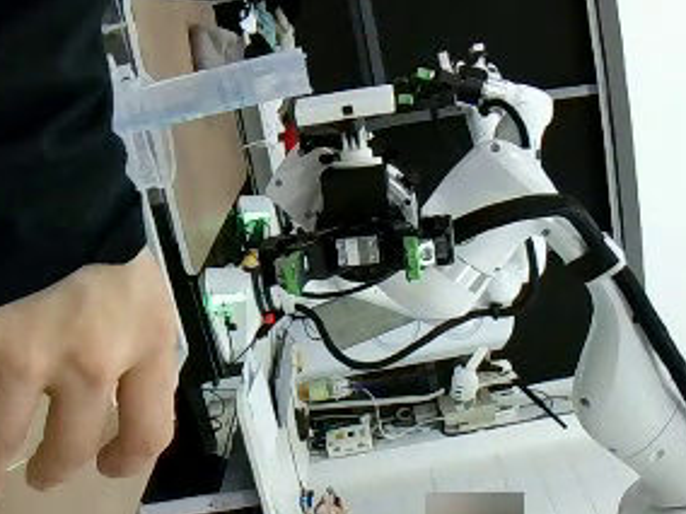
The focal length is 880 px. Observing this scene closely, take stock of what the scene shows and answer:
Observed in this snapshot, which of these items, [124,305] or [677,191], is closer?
[124,305]

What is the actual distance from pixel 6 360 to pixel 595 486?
429.8 centimetres

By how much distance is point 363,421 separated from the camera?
5043 mm

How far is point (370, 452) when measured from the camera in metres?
4.931

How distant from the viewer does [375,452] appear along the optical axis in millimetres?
4922

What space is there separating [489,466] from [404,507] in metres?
0.534

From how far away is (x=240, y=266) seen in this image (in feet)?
6.976

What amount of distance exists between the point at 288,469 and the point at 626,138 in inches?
115.32

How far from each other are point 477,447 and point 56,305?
4657mm

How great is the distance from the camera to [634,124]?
434.2cm

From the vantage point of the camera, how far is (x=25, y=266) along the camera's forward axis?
0.265 metres

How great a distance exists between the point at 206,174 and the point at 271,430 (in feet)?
2.168

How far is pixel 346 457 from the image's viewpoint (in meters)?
4.950

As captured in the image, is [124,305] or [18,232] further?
[124,305]

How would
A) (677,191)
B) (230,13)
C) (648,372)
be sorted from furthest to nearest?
(677,191) → (230,13) → (648,372)

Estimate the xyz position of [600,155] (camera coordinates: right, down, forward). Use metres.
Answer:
(1.401, -0.584, 4.671)

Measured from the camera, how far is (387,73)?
4526 millimetres

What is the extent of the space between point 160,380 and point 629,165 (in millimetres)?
4461

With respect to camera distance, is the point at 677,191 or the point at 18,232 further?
the point at 677,191

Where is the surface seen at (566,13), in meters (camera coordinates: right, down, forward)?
(1.148, -1.309, 4.404)

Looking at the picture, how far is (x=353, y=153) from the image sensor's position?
68.5cm

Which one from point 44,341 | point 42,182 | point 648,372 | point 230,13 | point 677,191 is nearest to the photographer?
point 42,182

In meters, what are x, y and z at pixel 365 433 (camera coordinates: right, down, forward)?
(0.132, 1.030, 5.057)
